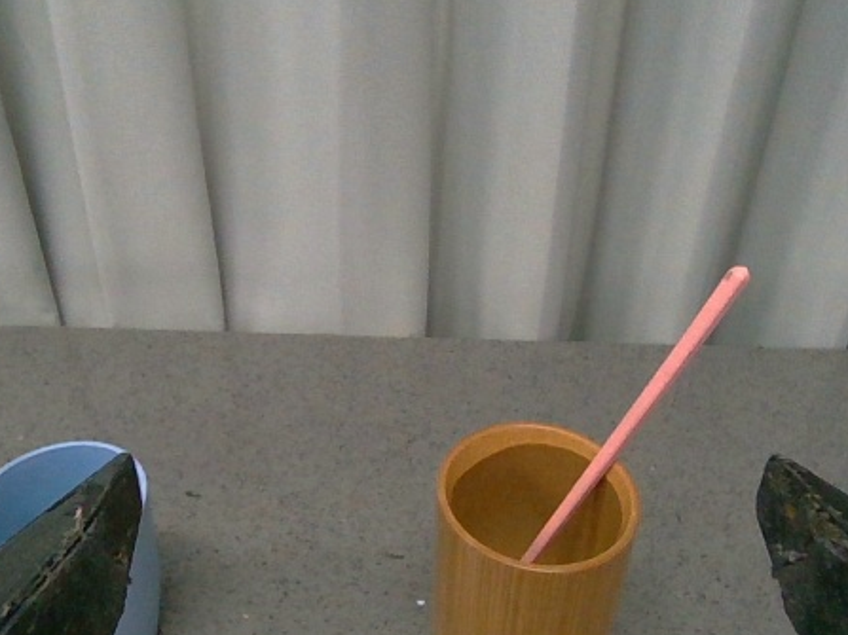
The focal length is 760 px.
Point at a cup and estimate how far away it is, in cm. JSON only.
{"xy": [518, 628], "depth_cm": 29.7}
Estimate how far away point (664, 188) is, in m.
0.59
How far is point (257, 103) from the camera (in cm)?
55.8
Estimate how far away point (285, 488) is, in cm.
48.9
